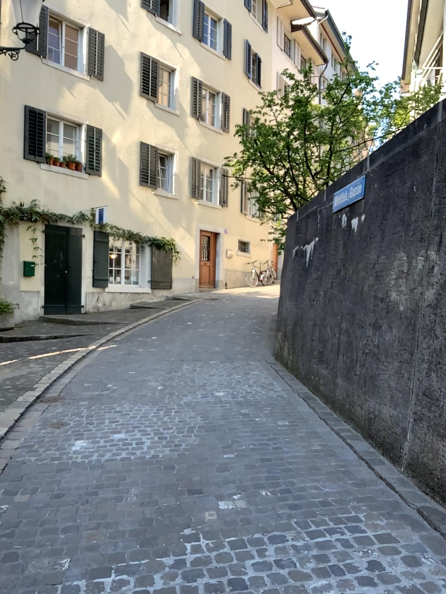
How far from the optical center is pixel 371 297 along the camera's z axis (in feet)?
13.3

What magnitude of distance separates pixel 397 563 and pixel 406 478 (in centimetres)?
91

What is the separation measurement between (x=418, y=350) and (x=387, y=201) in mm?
1319

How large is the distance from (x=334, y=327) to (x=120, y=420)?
7.19ft

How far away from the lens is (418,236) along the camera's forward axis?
3.43 metres

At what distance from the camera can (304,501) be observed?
287cm

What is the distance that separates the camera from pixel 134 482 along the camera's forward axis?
10.2ft

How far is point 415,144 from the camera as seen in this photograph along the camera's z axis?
353cm

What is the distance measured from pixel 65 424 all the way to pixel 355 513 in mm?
2578

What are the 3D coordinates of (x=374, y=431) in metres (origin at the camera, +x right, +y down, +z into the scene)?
(1.12, 1.02, 3.72)

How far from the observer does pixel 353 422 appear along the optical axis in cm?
414

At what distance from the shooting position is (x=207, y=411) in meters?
4.69

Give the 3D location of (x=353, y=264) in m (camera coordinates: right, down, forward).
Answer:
(1.18, -0.28, 4.55)

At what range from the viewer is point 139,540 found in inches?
96.6

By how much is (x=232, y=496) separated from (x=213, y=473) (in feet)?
1.17

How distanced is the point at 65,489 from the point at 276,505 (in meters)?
1.28

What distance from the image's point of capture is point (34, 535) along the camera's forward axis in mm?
2514

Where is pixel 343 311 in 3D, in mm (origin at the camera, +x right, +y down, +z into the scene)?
(1120, 146, 4656)
